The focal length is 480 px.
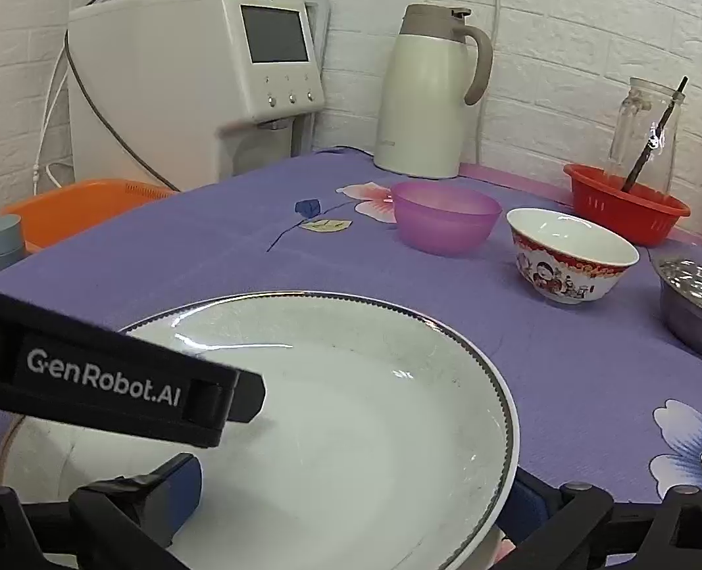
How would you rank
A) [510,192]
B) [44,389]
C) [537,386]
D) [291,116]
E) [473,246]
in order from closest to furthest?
[44,389] → [537,386] → [473,246] → [510,192] → [291,116]

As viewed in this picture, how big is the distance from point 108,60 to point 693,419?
3.029 feet

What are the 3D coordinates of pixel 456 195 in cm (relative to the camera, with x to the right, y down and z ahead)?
(10.2, -8.8, 46.5)

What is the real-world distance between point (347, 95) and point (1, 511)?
0.852 metres

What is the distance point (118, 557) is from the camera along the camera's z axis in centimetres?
5.9

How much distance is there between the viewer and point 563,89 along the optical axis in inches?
26.31

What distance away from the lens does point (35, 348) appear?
6.6 centimetres

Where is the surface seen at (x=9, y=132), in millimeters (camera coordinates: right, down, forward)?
(-668, -323, 768)

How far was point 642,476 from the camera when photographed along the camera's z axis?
0.199 meters

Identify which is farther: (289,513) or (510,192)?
(510,192)

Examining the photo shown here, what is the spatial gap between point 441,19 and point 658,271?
463mm

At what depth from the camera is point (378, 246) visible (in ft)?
1.385

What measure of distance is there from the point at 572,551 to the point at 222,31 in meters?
0.718

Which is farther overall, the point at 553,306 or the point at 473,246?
the point at 473,246

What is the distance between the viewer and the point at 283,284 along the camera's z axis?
340 millimetres

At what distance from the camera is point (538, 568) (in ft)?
0.197

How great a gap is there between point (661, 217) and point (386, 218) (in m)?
0.345

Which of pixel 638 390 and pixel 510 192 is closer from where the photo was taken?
pixel 638 390

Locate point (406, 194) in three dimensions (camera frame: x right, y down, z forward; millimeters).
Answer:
(52, -85, 456)

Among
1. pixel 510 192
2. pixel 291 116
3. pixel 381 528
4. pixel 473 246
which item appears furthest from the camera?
pixel 291 116

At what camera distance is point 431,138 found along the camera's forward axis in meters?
0.664

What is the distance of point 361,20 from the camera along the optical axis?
76.3 cm

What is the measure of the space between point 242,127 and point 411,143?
251mm
